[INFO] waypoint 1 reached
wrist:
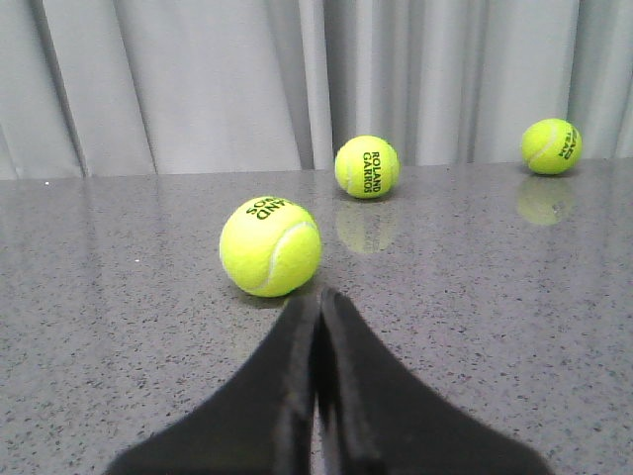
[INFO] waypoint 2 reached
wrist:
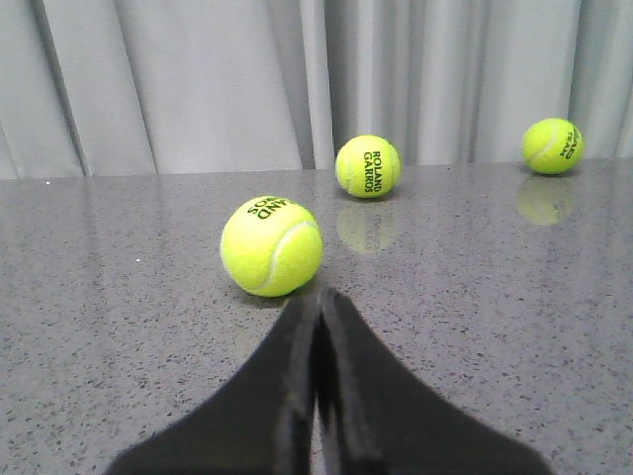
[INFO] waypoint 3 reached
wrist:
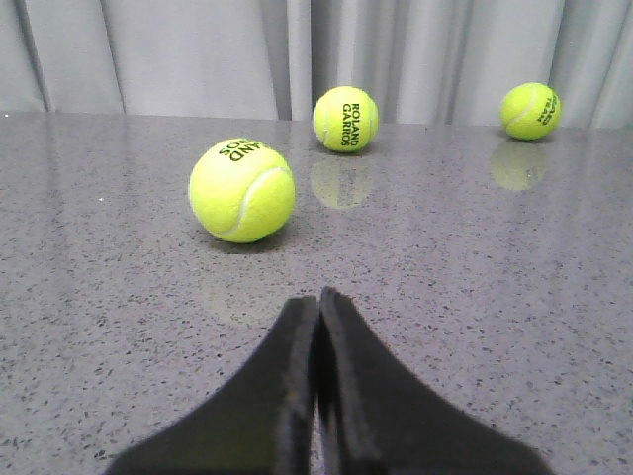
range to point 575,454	0.185m
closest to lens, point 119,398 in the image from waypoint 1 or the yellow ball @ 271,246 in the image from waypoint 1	point 119,398 in the image from waypoint 1
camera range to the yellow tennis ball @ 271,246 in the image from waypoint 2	0.301m
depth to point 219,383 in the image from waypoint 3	0.212m
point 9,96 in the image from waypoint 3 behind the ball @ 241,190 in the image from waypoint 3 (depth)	0.342m
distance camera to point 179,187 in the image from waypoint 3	0.417m
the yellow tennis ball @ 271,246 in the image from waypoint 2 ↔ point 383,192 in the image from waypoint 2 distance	0.236m
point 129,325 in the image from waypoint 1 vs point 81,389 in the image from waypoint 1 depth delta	0.057m
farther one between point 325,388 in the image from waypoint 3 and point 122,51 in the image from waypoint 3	point 122,51 in the image from waypoint 3
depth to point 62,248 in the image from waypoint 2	0.441m
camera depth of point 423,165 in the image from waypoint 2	0.660m
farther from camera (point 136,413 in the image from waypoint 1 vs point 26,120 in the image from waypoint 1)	point 26,120 in the image from waypoint 1
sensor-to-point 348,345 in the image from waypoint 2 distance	0.091m
